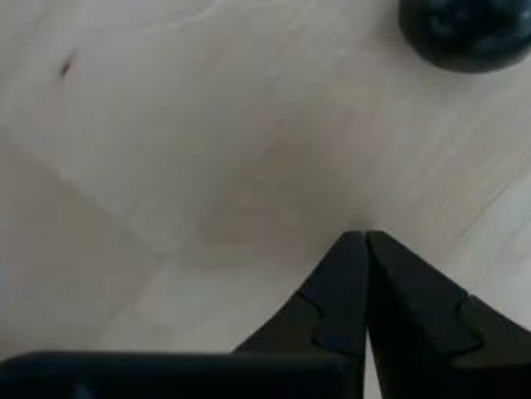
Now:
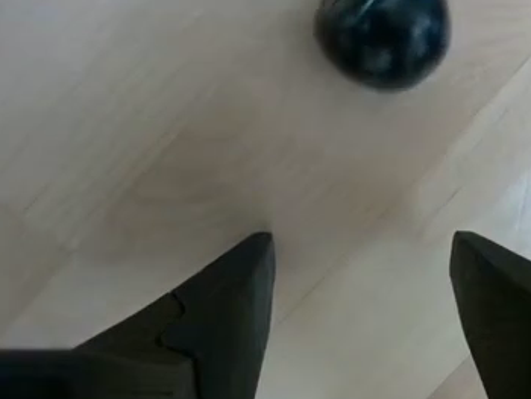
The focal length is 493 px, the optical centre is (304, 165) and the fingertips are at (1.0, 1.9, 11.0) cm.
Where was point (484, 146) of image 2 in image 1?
out of view
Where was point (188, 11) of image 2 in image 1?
[287, 21]
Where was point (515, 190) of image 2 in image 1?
out of view
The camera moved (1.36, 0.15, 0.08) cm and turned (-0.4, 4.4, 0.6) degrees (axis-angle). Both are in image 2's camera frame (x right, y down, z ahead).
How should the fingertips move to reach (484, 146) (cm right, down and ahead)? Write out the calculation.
In image 1: out of view, so can't triangulate
Depth by eye ≈ 14.1 cm
Right of the camera = (x - centre x) * depth / focal length = (484 - 304) * 14.1 / 493 = 5.1 cm
Down from the camera = (y - centre y) * depth / focal length = (146 - 165) * 14.1 / 493 = -0.5 cm
From the fingertips = (right, down, depth) - fingertips = (5.1, -0.5, 14.1) - (1.0, 1.9, 11.0) = (4.1, -2.4, 3.1) cm
Would the fingertips close on that exact spot? no
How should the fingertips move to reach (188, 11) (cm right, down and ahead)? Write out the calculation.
In image 1: (287, 21)
Lens distortion: small
With the camera's turn undone = (287, 21) rotated by (0.4, -4.4, -0.6) degrees = (247, 17)
Disparity in x = 247 - 188 = 59 px
Pixels from centre = 247 - 304 = -57 px
Depth = (focal length * move right - pixels from centre * move ahead) / disparity = (493 * 1.36 - (-57) * 0.08) / 59 = (670.48 - (-4.56)) / 59 = 675.04 / 59 = 11.4 cm
Right of the camera = (x - centre x) * depth / focal length = (188 - 304) * 11.4 / 493 = -2.7 cm
Down from the camera = (y - centre y) * depth / focal length = (11 - 165) * 11.4 / 493 = -3.6 cm
From the fingertips = (right, down, depth) - fingertips = (-2.7, -3.6, 11.4) - (1.0, 1.9, 11.0) = (-3.7, -5.5, 0.4) cm
Would the fingertips close on that exact spot? no
